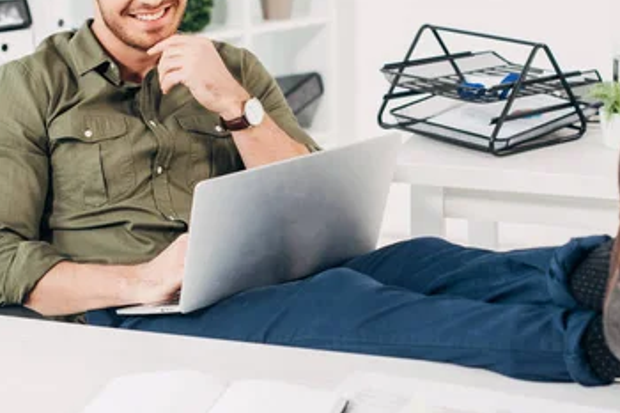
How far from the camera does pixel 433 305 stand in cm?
196

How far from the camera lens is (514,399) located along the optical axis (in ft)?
5.30

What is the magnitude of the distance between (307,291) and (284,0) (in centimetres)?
260

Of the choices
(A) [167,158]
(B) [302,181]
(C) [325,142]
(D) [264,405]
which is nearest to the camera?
(D) [264,405]

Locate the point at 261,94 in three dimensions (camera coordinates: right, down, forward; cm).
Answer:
(-9, -21, 266)

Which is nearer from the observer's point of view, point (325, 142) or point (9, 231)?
point (9, 231)

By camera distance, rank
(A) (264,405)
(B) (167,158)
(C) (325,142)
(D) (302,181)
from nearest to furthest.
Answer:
(A) (264,405), (D) (302,181), (B) (167,158), (C) (325,142)

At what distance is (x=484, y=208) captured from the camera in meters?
2.57

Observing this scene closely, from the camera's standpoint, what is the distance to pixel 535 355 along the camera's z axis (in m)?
1.76

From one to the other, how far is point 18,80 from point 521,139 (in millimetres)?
876

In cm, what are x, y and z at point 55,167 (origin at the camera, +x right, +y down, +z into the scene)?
(-42, -7, 243)

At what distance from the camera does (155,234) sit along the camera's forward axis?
2.48 meters

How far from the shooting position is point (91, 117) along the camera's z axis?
8.03 feet

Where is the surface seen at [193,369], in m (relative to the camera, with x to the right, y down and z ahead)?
(-0.14, 0.19, 1.72)

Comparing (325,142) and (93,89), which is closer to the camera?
(93,89)

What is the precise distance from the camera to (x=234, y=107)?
2.46m

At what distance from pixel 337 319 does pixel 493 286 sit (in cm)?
32

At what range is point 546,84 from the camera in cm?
270

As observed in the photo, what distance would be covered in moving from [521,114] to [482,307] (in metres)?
0.73

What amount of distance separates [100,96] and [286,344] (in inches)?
26.8

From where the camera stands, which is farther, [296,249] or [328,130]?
[328,130]

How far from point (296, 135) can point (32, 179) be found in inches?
20.2

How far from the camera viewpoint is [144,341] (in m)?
1.83
